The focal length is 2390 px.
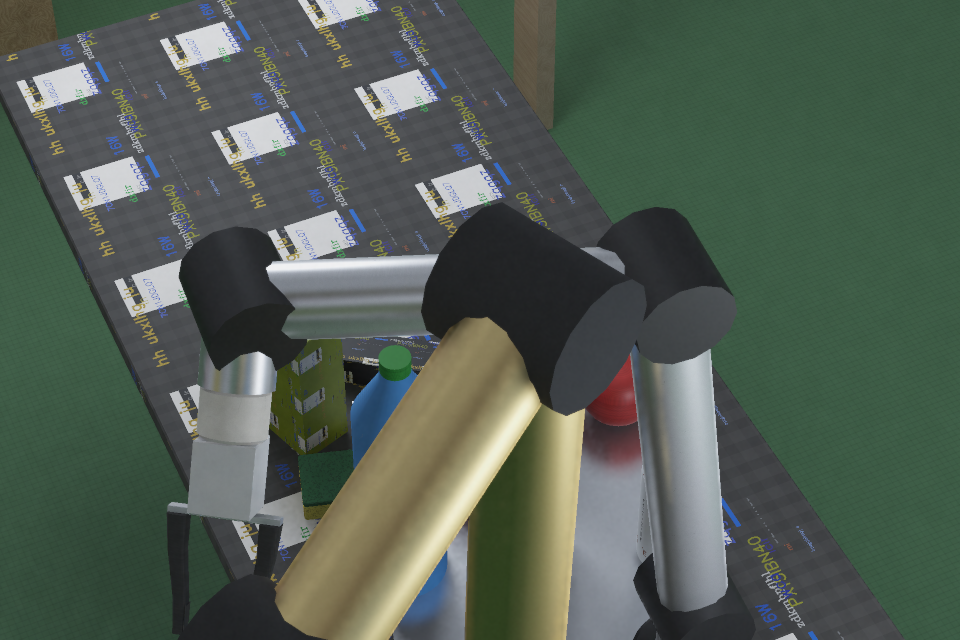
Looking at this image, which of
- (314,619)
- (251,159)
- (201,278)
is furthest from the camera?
(251,159)

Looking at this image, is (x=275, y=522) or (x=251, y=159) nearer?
(x=275, y=522)

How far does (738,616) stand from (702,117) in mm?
1943

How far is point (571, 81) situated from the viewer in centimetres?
408.2

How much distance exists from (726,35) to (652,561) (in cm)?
208.7

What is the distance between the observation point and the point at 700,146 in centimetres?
397.1

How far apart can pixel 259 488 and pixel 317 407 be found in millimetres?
480

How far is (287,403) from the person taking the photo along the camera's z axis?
2452 mm

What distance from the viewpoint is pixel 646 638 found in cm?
229.6

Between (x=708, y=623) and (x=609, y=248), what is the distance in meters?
0.458

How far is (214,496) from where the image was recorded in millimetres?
1950

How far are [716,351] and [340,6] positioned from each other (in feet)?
3.170

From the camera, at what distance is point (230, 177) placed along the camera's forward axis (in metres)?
2.782

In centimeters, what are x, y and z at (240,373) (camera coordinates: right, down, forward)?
(-19.3, 4.3, 192.6)

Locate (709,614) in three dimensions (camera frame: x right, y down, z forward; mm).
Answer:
(209, 268, 2169)

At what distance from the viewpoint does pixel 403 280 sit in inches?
74.46

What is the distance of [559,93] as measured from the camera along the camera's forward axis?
4061mm

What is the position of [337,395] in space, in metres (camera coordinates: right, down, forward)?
(-0.147, 0.078, 2.465)

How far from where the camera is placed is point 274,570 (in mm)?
2397

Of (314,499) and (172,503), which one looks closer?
(172,503)

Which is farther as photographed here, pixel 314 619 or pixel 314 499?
pixel 314 499

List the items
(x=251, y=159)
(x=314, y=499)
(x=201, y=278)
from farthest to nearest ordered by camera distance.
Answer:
(x=251, y=159) > (x=314, y=499) > (x=201, y=278)

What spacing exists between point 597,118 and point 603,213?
1298 mm
